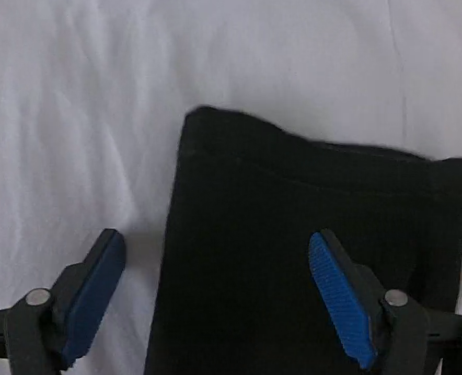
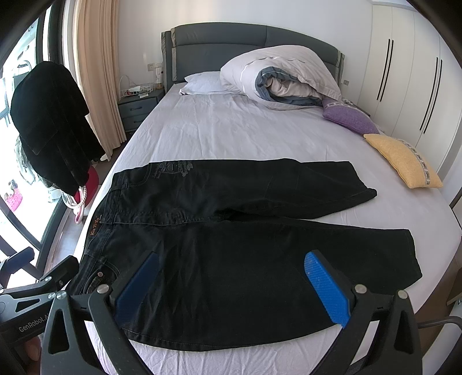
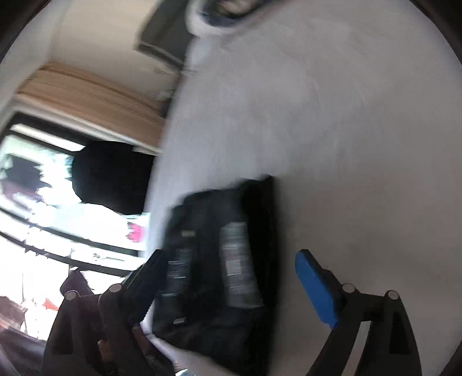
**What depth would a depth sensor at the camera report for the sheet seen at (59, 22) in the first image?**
I'd estimate 5.8 inches.

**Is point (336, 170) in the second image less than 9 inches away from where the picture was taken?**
no

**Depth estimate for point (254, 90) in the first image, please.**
It's roughly 6.7 inches from the lens.

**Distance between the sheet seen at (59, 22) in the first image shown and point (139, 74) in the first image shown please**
Looks like 2.4 inches.

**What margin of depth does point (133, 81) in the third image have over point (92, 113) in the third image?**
Point (133, 81) in the third image is 20.0 inches farther back.

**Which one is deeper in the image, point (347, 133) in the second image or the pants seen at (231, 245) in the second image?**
Point (347, 133) in the second image is further.

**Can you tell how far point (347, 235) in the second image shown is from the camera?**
Around 12.3 inches.

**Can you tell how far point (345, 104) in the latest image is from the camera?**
It's roughly 8.9 inches from the lens.

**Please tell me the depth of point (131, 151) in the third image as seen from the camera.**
Around 51.8 inches.

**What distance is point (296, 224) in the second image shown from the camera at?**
Roughly 13.0 inches from the viewpoint.

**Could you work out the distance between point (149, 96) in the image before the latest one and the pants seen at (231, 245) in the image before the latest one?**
roughly 71.7 inches

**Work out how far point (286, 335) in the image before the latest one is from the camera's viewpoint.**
Somewhere near 7.4 inches.

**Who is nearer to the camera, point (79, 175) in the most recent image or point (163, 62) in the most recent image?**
That's point (79, 175) in the most recent image.

